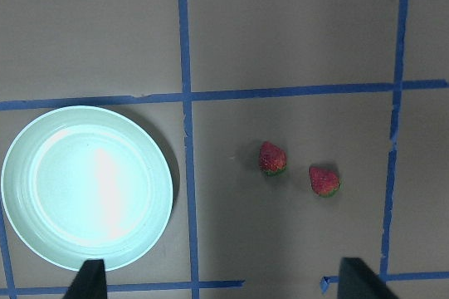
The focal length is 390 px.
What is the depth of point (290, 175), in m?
0.463
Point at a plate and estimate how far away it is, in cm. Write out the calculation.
Location: (85, 182)
Edges: (1, 186), (172, 190)
Apparent span = sqrt((172 - 1)^2 + (190 - 186)^2) = 171 px
True span: about 19.8 cm
Distance from the camera = focal length * true span / apparent span = 390 * 19.8 / 171 = 45.2 cm
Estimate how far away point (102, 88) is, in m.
0.442
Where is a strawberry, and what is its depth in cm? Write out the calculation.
Location: (272, 157)
Edges: (272, 144), (272, 174)
Apparent span = 174 - 144 = 30 px
True span: about 3.5 cm
Distance from the camera = focal length * true span / apparent span = 390 * 3.5 / 30 = 45.5 cm
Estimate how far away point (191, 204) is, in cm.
47.2
